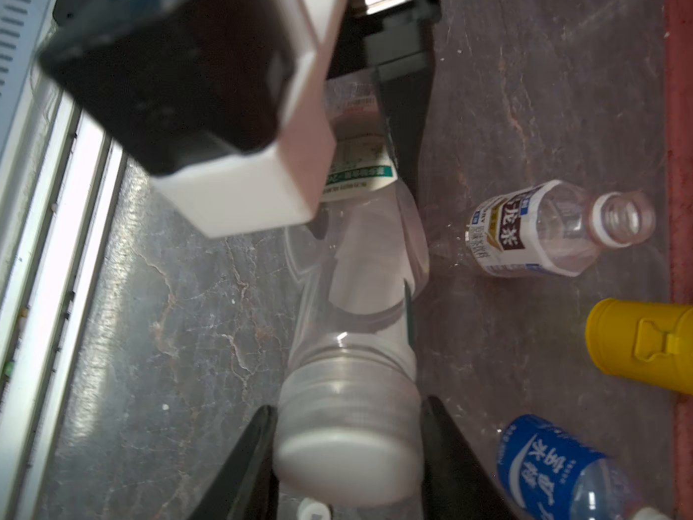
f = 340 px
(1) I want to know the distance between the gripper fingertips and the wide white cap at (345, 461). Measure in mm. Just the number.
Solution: 17
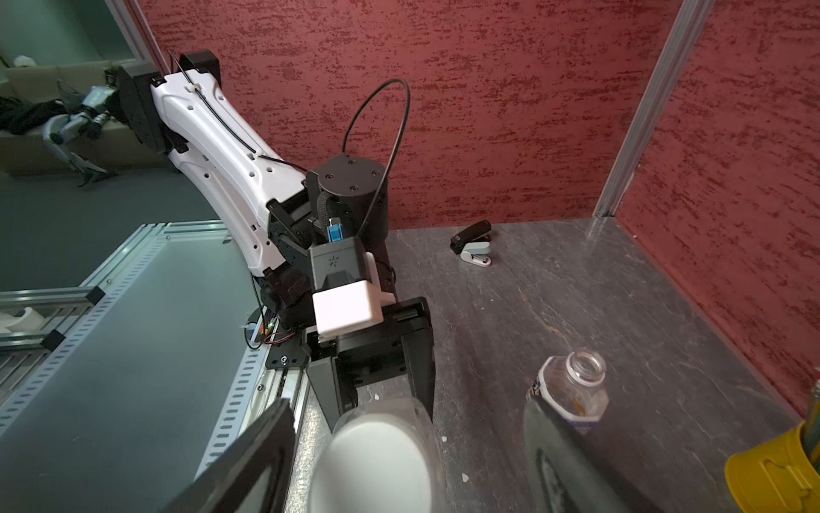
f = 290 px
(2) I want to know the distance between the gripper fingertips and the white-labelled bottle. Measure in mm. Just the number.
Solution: 245
